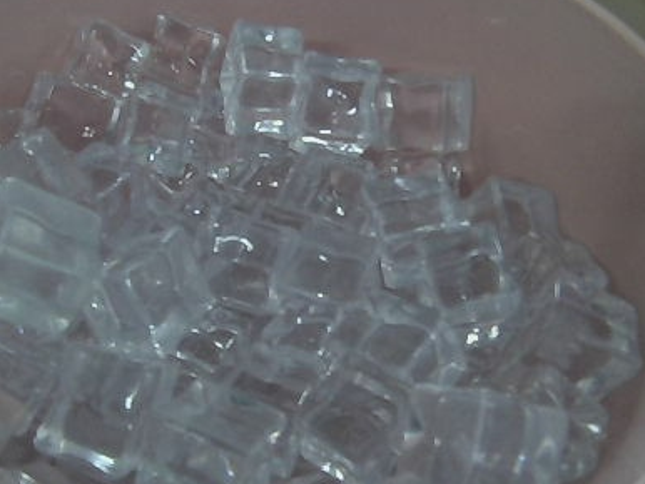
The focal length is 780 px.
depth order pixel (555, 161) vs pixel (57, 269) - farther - Pixel (555, 161).
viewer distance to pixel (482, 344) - 0.18 meters.
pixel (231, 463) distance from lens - 0.16 meters.
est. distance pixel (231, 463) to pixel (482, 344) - 0.07 meters.
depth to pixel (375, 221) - 0.21 meters.
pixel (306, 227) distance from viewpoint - 0.20 meters.
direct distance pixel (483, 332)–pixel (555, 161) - 0.06 meters.
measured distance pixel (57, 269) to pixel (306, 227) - 0.06 meters.
